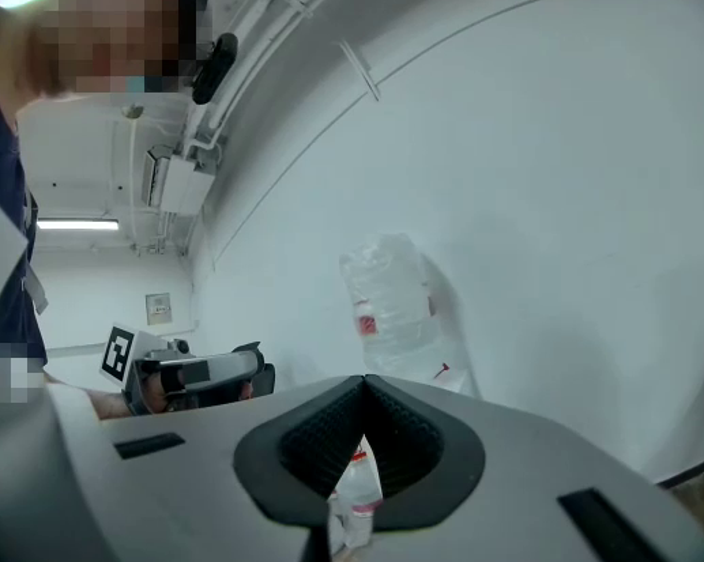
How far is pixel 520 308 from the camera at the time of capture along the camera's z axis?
1.727ft

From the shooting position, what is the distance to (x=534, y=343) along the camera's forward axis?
1.633 ft

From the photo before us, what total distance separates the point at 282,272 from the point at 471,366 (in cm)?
117.2

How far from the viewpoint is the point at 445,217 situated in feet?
2.198

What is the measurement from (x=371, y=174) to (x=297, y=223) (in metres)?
0.552

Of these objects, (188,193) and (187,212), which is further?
(187,212)

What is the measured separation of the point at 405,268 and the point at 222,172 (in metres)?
2.610

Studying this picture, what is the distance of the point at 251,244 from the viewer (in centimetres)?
162.2

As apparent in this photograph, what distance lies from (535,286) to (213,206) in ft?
10.340

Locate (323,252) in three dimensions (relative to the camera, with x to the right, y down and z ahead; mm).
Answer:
(-150, -149, 1067)

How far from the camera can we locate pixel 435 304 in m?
0.713

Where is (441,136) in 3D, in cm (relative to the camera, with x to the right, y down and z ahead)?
(33.8, -55.3, 64.3)

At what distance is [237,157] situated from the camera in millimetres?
1796

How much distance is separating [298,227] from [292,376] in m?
0.997

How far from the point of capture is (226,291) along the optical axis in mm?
2098

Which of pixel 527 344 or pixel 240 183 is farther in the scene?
pixel 240 183

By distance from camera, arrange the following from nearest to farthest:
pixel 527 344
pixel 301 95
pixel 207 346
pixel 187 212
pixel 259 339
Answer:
1. pixel 527 344
2. pixel 301 95
3. pixel 259 339
4. pixel 187 212
5. pixel 207 346

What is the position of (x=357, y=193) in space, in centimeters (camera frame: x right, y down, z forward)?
(2.2, -40.6, 91.0)

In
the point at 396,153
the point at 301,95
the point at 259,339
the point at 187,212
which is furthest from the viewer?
the point at 187,212

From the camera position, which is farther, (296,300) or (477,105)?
(296,300)

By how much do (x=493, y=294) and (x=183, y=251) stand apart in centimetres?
511.3

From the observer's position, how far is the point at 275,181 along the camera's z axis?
134.1 cm

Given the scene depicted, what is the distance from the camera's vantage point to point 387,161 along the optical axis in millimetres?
799
